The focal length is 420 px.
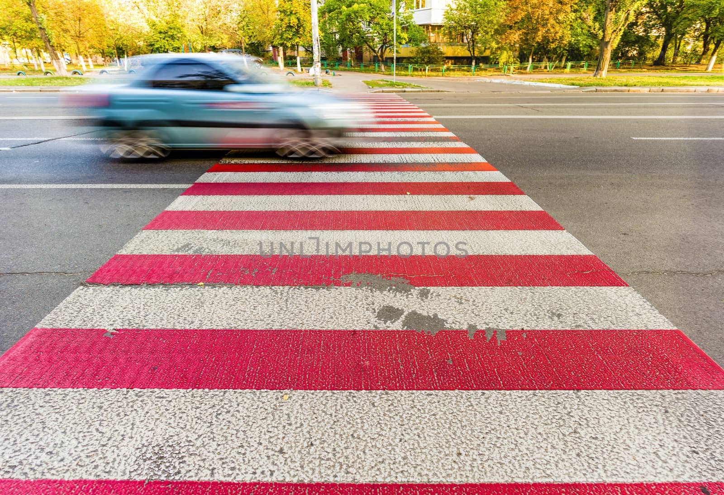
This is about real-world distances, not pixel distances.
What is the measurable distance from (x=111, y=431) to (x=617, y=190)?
6.35 meters

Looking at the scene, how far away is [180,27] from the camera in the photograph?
44.9 meters

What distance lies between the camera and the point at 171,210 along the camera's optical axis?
509 centimetres

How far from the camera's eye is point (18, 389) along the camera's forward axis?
2410mm

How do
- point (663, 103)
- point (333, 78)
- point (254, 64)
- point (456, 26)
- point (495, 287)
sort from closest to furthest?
point (495, 287) < point (254, 64) < point (663, 103) < point (333, 78) < point (456, 26)

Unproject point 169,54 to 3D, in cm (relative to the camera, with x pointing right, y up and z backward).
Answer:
(-329, 329, -716)

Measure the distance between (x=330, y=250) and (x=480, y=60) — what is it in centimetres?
5698

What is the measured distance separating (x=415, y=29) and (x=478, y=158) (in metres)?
46.4

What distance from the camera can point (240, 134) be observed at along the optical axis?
709 centimetres

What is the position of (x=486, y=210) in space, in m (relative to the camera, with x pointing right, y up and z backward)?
(1.51, 0.45, -5.11)

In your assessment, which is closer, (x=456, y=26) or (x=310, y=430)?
(x=310, y=430)

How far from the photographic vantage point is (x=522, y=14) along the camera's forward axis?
40062 mm

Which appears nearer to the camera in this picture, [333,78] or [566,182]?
[566,182]

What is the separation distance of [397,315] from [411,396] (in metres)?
0.81

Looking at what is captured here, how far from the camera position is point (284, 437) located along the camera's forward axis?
6.91 feet

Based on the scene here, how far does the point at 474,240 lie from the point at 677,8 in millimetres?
56683

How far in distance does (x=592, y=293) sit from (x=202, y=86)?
646cm

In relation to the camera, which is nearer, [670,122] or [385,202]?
[385,202]

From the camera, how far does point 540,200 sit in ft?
18.1

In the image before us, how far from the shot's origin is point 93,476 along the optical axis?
75.8 inches

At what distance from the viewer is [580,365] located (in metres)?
2.59

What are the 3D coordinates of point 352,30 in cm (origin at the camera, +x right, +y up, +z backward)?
(-112, 2489, -4825)

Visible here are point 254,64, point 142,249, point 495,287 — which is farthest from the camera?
point 254,64
